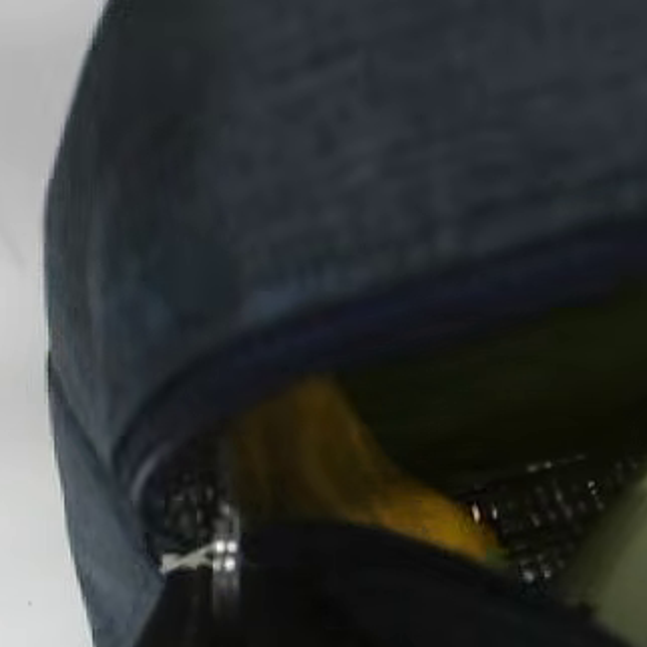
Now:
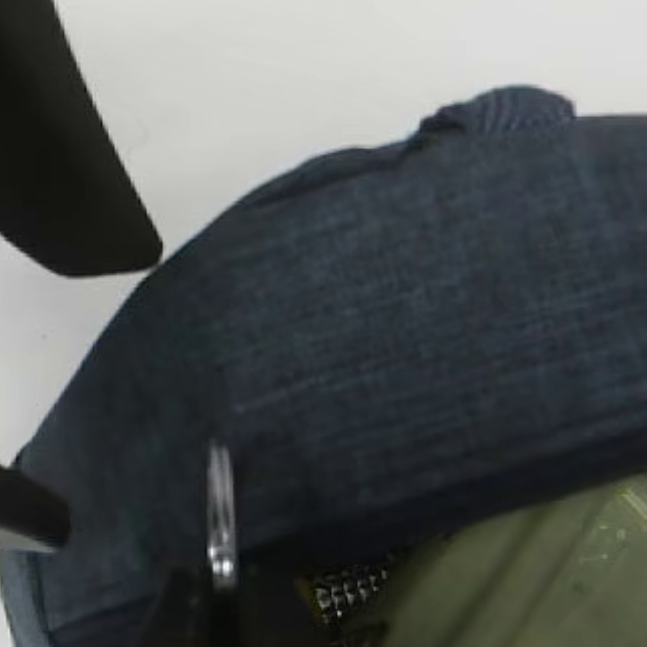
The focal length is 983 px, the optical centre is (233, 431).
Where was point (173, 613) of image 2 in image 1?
on the gripper
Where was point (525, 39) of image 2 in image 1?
out of view
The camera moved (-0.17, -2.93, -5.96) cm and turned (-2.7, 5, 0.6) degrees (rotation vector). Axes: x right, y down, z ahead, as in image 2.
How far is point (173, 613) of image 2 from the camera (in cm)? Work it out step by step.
Same point in image 1: it moves with the camera, so can't triangulate
Depth ≈ 10.3 cm
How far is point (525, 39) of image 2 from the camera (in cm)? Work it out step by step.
Same point in image 1: out of view, so can't triangulate
Depth ≈ 47.4 cm
